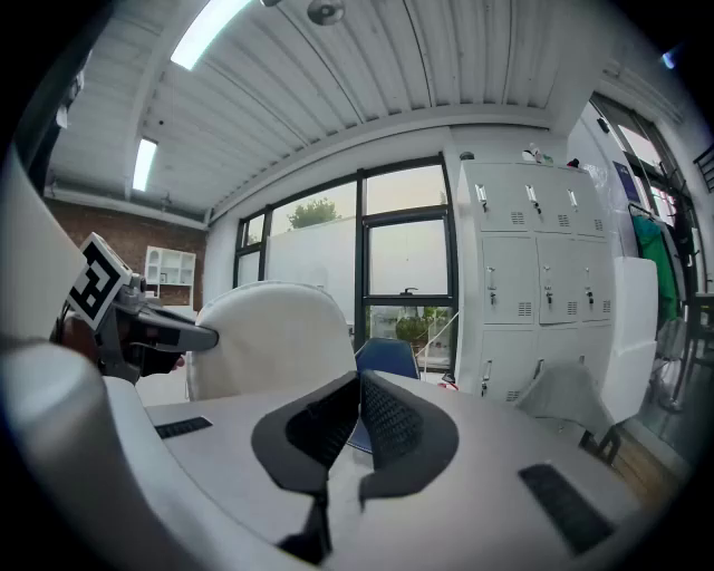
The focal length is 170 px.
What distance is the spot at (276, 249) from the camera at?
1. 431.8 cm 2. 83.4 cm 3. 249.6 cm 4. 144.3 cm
3
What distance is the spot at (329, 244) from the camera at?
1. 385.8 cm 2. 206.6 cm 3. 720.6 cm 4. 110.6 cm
2
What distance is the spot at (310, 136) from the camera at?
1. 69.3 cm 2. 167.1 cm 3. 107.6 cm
2
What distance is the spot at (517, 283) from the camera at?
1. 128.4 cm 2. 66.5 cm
2
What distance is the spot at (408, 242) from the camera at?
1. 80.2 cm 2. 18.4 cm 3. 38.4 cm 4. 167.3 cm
4
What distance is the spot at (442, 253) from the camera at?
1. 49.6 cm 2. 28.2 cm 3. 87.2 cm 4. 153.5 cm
4
